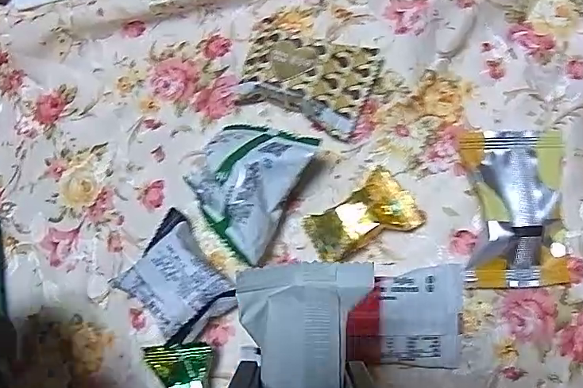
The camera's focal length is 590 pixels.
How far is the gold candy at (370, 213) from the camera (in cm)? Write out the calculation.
True size ≈ 5.2 cm
Endpoints: (314, 248), (407, 191)
Size in the image = √((407 − 314)² + (248 − 191)²) = 109 px
Distance = focal length × true size / size in the image = 590 × 5.2 / 109 = 28.1 cm
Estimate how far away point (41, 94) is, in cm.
33.2
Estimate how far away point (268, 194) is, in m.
0.273
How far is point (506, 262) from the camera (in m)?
0.265
